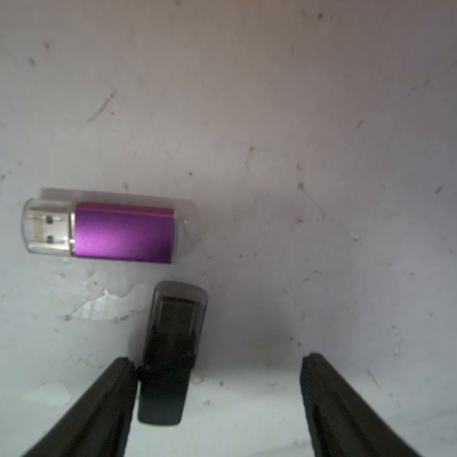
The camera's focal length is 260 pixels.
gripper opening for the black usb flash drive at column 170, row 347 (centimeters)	2
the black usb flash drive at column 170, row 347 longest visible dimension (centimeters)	5
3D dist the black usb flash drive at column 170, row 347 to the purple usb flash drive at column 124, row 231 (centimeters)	4
